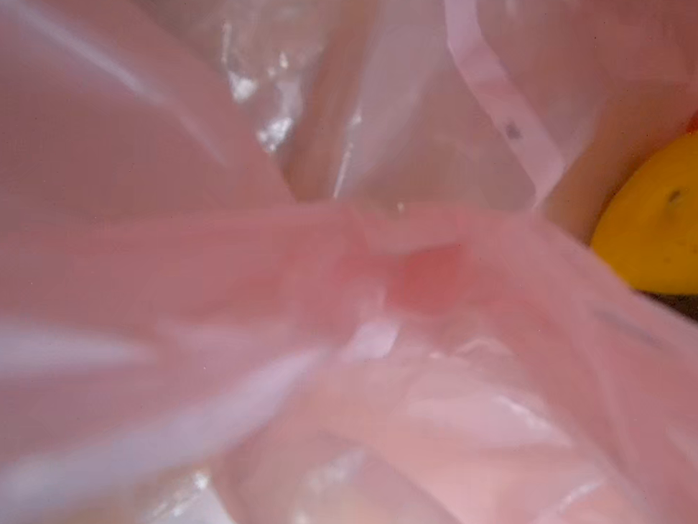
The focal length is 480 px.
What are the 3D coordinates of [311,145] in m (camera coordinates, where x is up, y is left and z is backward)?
(0.021, 0.006, -0.100)

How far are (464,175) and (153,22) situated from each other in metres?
0.065

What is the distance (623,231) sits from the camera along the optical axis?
0.121 meters

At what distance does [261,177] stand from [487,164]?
2.09 inches

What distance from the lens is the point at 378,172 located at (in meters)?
0.106

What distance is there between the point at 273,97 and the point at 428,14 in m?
0.036

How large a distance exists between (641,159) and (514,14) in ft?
0.194

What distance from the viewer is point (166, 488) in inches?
4.43

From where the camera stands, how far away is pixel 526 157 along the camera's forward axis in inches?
4.70

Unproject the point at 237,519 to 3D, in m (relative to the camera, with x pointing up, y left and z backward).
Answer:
(-0.059, 0.026, -0.121)

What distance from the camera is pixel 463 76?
10.7 centimetres

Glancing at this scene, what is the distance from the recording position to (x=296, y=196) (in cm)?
10.2

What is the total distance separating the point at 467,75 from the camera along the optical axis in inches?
4.23

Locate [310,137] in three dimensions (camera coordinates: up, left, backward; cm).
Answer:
(2.2, 0.6, -9.9)

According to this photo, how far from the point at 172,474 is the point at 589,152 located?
126 millimetres

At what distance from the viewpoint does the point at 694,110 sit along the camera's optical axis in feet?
0.446

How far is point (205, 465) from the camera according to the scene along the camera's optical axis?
0.114 metres
